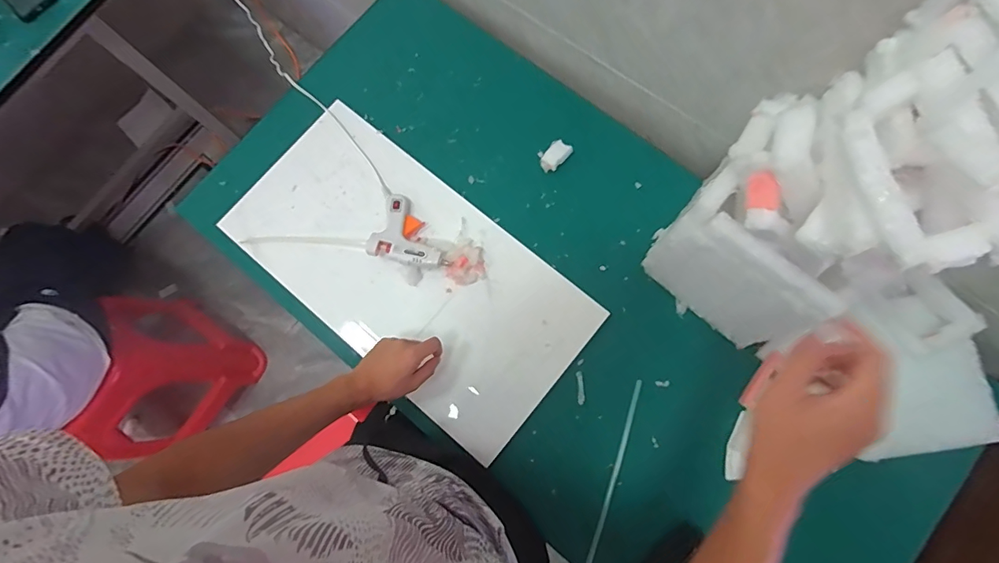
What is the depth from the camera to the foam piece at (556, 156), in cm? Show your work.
Edges: (570, 145), (544, 172)
Physical size across the view ≈ 6.4 cm
Size in the image = √((570 - 544)² + (172 - 145)²) = 37 px
Focal length ≈ 470 px
Distance from the camera = focal length × physical size / size in the image = 470 × 6.4 / 37 = 81.3 cm
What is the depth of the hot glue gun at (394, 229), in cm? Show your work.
Edges: (366, 251), (441, 251)
Physical size across the view ≈ 12.2 cm
Size in the image = 441 - 366 = 75 px
Distance from the camera = focal length × physical size / size in the image = 470 × 12.2 / 75 = 76.5 cm
